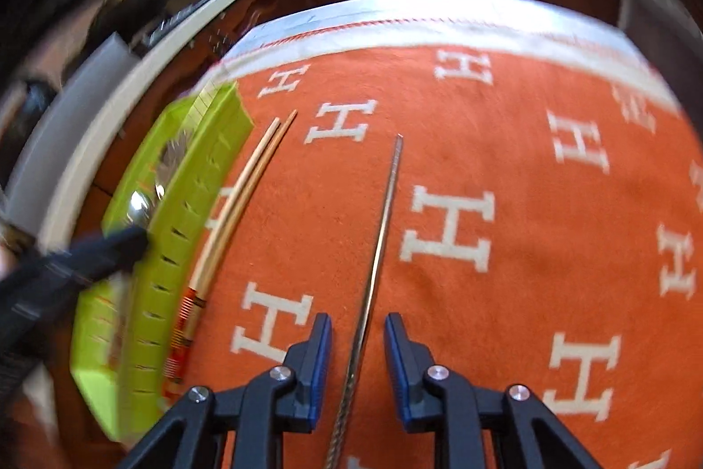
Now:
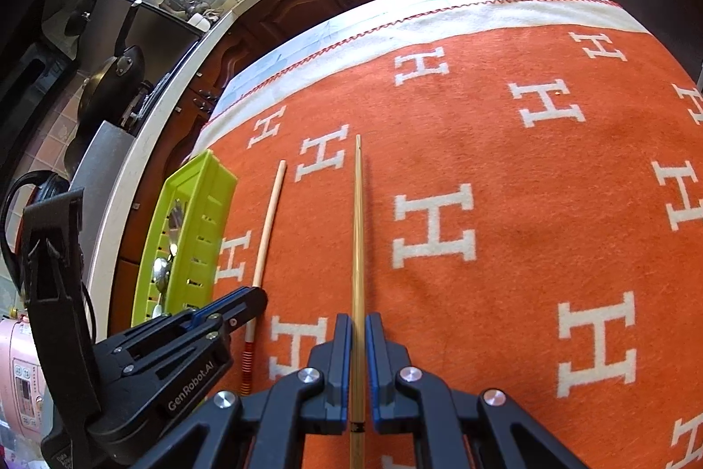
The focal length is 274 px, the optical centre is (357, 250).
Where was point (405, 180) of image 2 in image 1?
[429, 173]
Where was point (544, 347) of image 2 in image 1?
[534, 371]
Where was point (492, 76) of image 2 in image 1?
[533, 100]
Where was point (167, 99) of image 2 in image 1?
[184, 31]
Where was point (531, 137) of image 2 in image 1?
[559, 169]
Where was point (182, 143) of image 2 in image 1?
[184, 79]
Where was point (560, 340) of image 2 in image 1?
[550, 368]
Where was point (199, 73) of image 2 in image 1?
[223, 14]
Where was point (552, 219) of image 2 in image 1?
[564, 251]
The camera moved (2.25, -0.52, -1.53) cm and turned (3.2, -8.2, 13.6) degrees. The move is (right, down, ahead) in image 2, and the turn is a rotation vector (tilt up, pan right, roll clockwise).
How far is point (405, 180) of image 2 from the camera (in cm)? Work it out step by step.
Same point in image 1: (429, 173)
Lens distortion: small
Corrected for the turn = (429, 173) rotated by (-3.2, 8.2, -13.6) degrees = (452, 166)
Disparity in x = 452 - 405 = 47 px
Pixels from centre = 452 - 357 = 95 px
Depth = (focal length * move right - pixels from centre * move ahead) / disparity = (274 * 2.25 - 95 * (-1.53)) / 47 = (616.5 - (-145.35)) / 47 = 761.85 / 47 = 16.2 cm
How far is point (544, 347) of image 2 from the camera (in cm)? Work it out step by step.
Same point in image 1: (534, 371)
Lens distortion: too large to triangulate
Depth: about 9.8 cm
